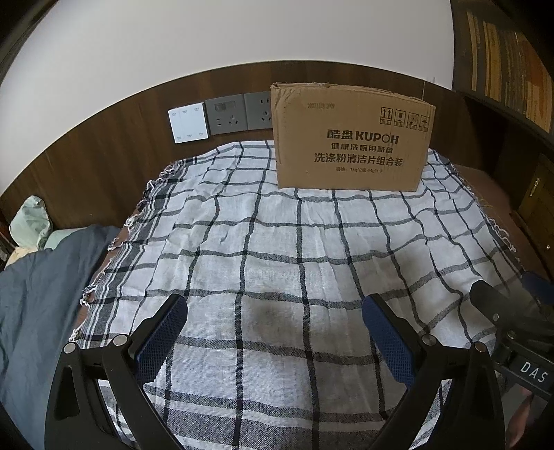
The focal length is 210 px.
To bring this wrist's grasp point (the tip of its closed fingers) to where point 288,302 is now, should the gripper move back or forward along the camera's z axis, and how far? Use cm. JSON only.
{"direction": "forward", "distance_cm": 5.4}

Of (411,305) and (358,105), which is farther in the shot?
(358,105)

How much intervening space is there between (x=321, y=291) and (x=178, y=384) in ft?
0.507

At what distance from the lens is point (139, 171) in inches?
19.23

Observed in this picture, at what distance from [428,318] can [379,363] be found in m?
0.063

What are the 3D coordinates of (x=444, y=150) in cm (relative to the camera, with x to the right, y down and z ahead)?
(46.2, -23.0, 40.6)

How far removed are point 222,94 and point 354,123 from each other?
0.966ft

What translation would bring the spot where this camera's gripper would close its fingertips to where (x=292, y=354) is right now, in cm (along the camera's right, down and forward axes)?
(1.5, 6.0, 1.9)

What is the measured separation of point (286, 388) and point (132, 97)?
605 mm

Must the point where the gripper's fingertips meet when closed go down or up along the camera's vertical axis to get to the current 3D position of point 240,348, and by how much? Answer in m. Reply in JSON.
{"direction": "down", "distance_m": 0.058}

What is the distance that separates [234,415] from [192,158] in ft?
1.605

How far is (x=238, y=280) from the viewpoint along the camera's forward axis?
0.204 meters

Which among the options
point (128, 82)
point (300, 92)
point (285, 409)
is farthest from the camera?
point (128, 82)

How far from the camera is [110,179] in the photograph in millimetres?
499

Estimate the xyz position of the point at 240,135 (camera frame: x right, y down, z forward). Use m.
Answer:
(-0.074, -0.221, 0.431)

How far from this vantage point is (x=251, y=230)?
25.2 centimetres

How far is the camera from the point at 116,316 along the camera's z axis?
18.7 centimetres

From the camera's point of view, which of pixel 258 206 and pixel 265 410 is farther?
pixel 258 206

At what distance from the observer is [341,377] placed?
132mm

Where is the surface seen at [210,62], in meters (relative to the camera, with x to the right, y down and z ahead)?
(-0.140, -0.382, 0.340)

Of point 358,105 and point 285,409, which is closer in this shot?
point 285,409

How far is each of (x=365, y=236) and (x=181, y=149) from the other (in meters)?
0.448

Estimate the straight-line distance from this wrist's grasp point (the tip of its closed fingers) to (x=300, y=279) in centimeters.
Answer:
7.6

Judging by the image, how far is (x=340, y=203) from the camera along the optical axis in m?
0.277

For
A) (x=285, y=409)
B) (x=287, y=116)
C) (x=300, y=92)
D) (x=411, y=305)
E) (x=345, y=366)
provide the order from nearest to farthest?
(x=285, y=409) → (x=345, y=366) → (x=411, y=305) → (x=300, y=92) → (x=287, y=116)

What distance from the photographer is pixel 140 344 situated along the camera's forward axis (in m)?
0.061

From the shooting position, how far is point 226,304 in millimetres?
185
